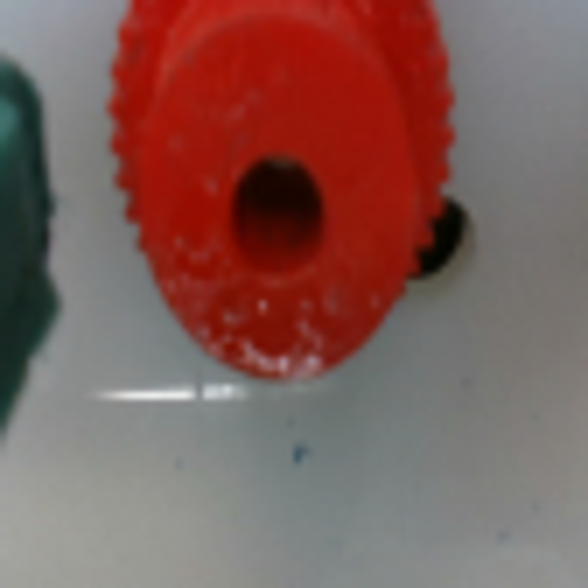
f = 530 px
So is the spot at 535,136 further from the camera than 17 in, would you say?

No

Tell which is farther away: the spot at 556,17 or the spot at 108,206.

spot at 108,206

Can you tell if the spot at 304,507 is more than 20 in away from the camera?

No

